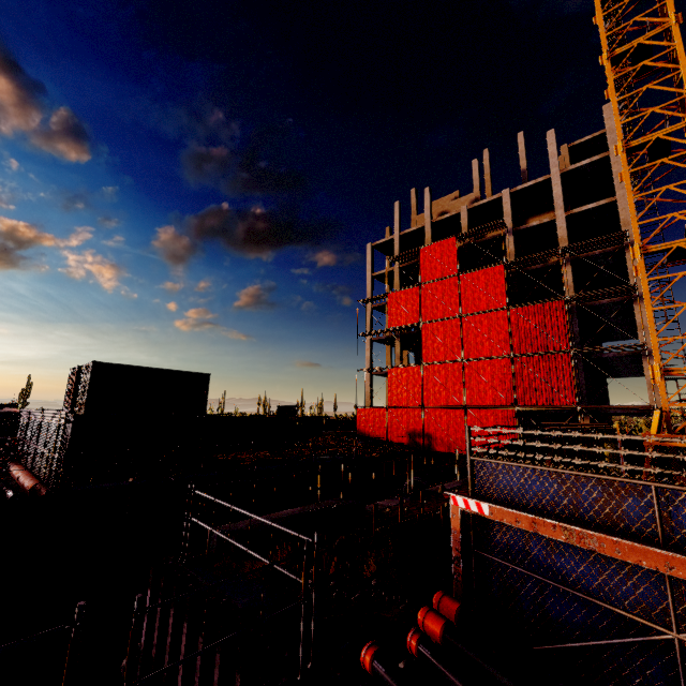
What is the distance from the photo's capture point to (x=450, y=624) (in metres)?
3.80

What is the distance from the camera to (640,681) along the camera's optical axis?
292 centimetres

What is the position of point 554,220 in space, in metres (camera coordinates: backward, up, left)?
(-29.16, 10.43, -17.99)

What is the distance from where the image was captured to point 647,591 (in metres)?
2.95

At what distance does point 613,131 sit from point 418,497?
106 feet

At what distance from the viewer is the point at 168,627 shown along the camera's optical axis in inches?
221

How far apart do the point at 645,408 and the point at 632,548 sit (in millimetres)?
27287

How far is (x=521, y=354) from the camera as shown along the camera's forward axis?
26.8 metres

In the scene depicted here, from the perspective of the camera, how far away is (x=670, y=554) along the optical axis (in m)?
2.52

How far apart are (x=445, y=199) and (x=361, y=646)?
49128mm

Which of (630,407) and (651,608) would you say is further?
(630,407)

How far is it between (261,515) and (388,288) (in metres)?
32.8

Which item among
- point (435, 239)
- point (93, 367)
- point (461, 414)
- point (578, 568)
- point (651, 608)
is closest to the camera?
point (651, 608)

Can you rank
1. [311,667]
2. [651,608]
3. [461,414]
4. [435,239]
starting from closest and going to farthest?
[651,608] < [311,667] < [461,414] < [435,239]

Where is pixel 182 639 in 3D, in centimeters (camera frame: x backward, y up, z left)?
(-528, -456, 247)

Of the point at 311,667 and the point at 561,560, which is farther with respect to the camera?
the point at 311,667

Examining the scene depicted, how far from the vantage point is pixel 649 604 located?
294 cm

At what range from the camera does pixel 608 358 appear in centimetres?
2567

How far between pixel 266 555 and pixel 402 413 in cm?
2707

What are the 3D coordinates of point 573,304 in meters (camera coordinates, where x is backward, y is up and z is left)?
(-26.66, 2.96, -17.95)

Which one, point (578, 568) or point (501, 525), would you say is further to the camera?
point (501, 525)

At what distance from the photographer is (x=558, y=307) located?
90.5ft

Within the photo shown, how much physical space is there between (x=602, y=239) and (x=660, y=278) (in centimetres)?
1387
